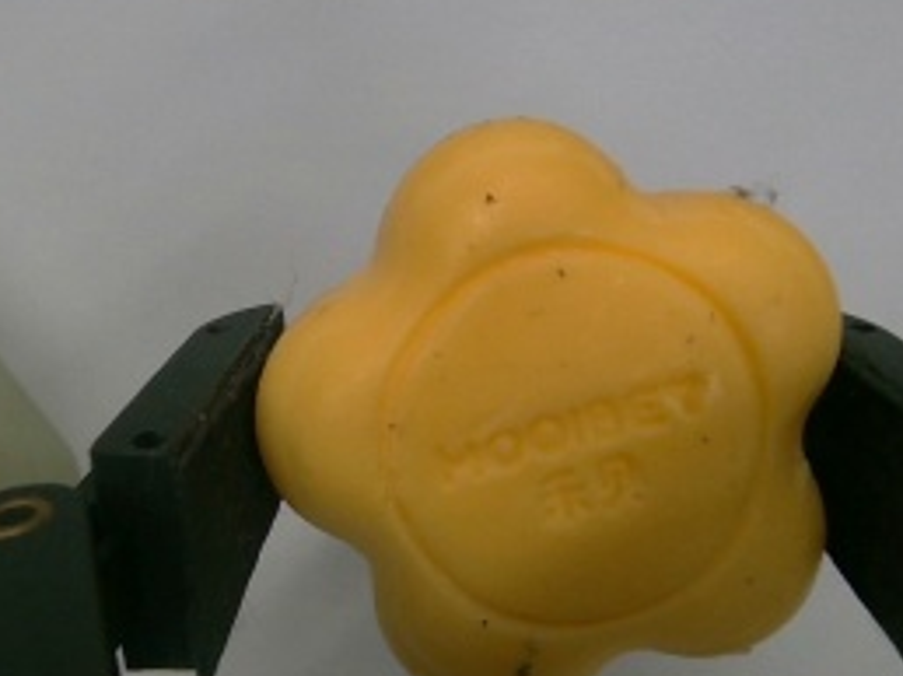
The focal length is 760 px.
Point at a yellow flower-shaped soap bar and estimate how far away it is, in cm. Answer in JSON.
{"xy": [537, 394], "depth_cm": 6.9}
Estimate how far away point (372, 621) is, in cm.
14.8
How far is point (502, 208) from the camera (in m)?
0.070
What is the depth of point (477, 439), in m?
0.070
